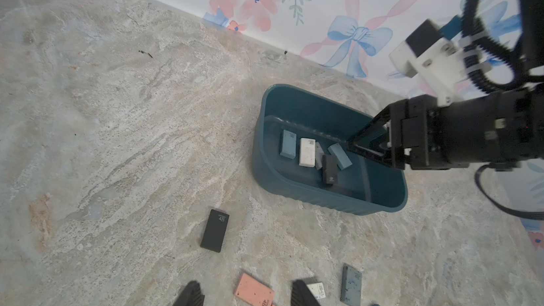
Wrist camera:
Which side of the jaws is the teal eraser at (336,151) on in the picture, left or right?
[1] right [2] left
[1]
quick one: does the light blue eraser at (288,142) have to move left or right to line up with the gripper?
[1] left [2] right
[1]
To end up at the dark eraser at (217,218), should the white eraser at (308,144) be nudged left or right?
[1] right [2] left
[2]
